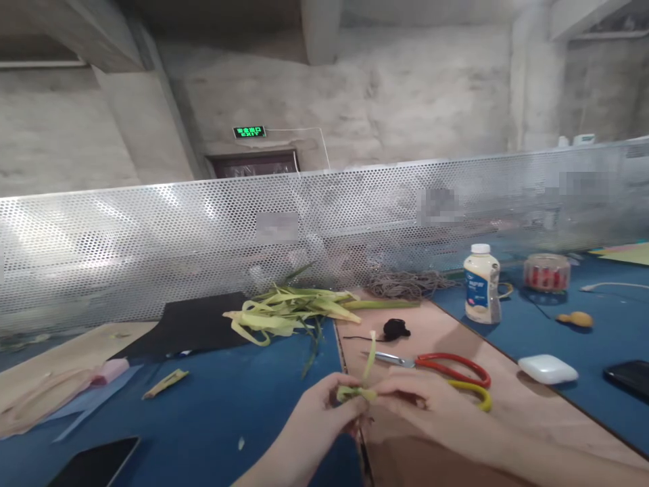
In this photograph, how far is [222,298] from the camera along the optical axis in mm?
676

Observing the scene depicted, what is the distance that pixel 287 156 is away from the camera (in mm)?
2497

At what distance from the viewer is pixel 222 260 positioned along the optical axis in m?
0.65

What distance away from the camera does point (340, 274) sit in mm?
681

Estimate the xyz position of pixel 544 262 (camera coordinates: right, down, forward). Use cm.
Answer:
(56.8, 6.6, 50.4)

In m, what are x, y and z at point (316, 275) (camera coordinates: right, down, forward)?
(-0.024, 0.133, 0.679)

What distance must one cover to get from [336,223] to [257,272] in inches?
12.46

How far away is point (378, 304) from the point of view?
0.56m

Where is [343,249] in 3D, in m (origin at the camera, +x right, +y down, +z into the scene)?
(0.060, 0.023, 0.661)

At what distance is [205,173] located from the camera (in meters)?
2.48

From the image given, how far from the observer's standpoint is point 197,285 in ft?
2.21

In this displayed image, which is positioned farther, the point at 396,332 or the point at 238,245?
the point at 238,245

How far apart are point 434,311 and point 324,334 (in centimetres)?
26.9

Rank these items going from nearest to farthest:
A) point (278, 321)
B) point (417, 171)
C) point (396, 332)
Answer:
point (396, 332) < point (278, 321) < point (417, 171)

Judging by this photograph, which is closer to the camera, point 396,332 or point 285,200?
point 396,332

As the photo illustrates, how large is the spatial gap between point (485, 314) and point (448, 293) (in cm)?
15.2

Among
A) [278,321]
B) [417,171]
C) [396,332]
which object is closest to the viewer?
[396,332]

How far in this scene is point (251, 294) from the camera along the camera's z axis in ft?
2.25

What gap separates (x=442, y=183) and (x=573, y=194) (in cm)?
77.5

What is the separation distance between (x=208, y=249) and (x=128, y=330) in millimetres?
369

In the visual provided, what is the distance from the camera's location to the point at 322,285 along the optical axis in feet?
2.27

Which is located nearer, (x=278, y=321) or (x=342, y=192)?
(x=278, y=321)

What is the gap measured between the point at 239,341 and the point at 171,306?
34.0cm
